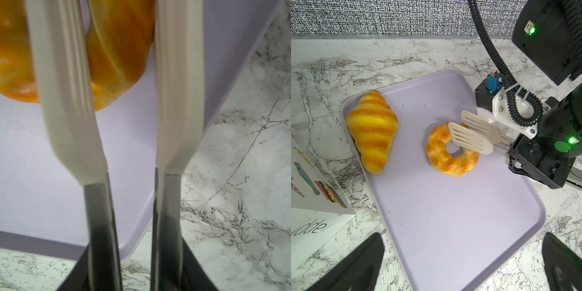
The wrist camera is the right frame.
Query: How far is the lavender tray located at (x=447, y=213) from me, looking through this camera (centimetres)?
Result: roughly 28.6 centimetres
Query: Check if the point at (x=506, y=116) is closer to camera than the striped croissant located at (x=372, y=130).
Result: yes
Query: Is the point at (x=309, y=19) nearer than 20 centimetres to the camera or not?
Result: no
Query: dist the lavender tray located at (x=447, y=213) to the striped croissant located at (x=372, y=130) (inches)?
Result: roughly 7.2 inches
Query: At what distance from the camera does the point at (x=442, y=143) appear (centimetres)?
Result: roughly 30.0 centimetres
